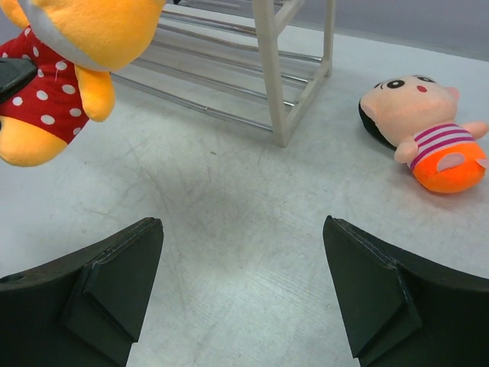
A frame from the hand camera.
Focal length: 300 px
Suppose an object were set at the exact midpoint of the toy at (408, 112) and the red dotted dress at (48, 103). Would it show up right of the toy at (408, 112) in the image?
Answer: No
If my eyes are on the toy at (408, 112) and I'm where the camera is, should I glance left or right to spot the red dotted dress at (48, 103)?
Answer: Left
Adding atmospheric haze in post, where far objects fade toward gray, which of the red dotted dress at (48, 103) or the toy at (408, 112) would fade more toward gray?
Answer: The toy
